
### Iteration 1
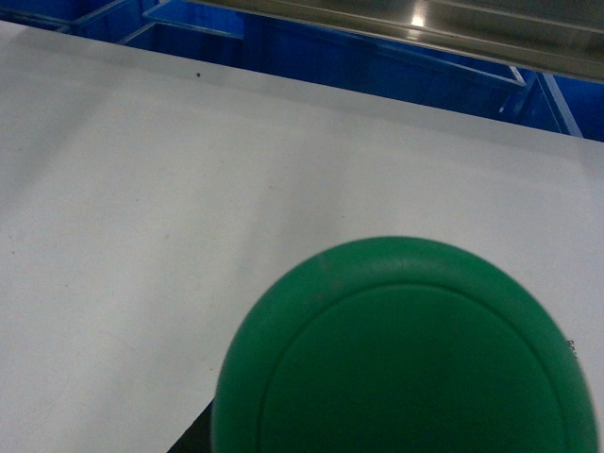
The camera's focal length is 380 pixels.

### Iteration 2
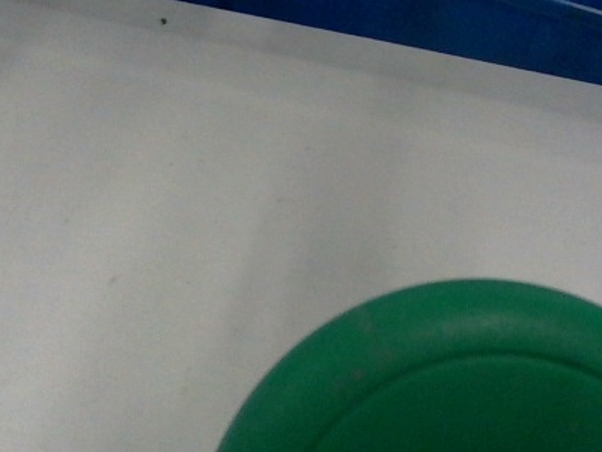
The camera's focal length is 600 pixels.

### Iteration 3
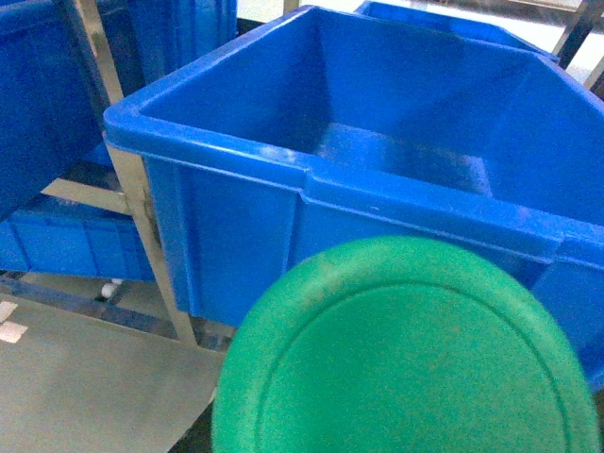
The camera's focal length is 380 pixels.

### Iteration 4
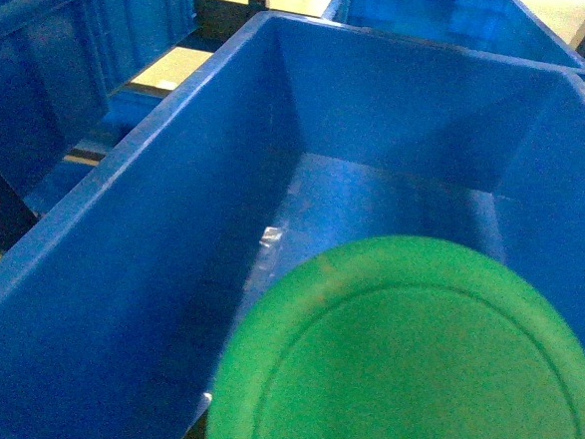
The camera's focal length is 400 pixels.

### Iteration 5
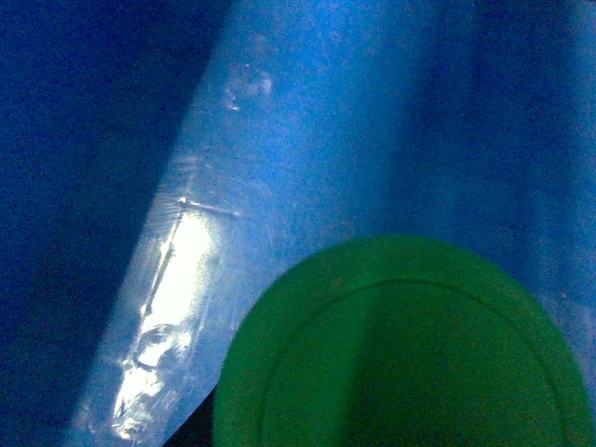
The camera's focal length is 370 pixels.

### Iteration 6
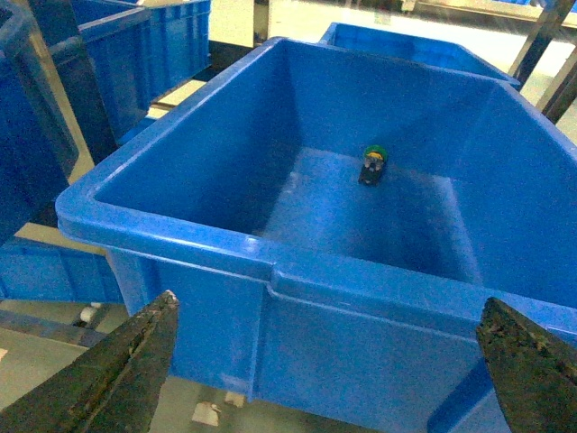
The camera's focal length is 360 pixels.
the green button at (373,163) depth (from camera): 55.6 cm.
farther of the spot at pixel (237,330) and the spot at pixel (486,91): The spot at pixel (486,91).
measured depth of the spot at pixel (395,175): 60.9 cm.
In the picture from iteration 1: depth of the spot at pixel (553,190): 34.3 cm.
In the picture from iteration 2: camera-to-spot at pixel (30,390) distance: 24.8 cm.
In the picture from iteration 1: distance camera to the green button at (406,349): 6.2 cm.
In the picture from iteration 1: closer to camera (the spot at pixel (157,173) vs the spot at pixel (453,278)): The spot at pixel (453,278).
